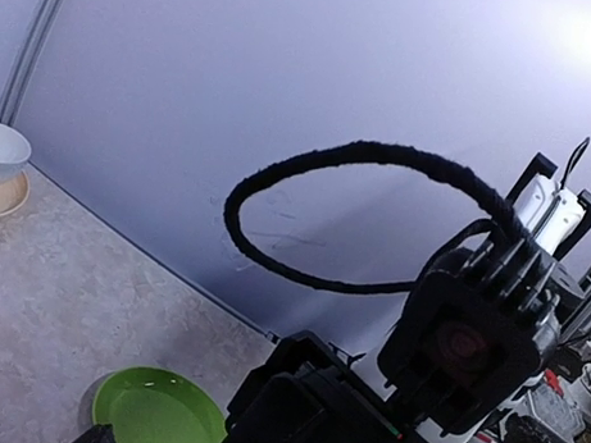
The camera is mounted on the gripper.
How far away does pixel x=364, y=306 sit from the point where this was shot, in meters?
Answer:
Approximately 0.721 m.
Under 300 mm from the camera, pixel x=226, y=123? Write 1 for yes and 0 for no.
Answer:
0
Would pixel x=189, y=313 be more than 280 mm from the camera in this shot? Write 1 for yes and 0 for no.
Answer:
1
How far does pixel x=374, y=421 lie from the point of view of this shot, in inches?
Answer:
Approximately 5.5 in.
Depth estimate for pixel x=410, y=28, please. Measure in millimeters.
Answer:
Approximately 586 mm.
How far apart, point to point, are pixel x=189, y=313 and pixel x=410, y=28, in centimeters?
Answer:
Approximately 50.8 cm.
